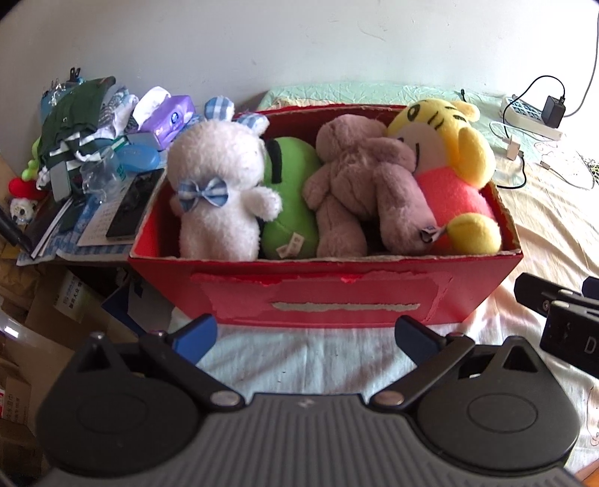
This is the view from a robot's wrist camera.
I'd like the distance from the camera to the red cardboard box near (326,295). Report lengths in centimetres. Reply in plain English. Along the camera's viewing axis, the red cardboard box near (326,295) is 19.5 centimetres out.
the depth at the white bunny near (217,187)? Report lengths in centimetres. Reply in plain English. Along the camera's viewing axis, the white bunny near (217,187) is 18.5 centimetres out.
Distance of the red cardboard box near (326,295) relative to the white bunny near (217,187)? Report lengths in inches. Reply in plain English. The estimated distance from the red cardboard box near (326,295) to the white bunny near (217,187) is 4.3 inches.
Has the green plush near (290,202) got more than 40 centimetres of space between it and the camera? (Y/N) N.
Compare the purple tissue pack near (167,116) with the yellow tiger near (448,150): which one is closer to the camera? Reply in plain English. Of the two, the purple tissue pack near (167,116) and the yellow tiger near (448,150), the one nearest the camera is the yellow tiger.
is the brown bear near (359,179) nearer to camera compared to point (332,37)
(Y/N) Y.
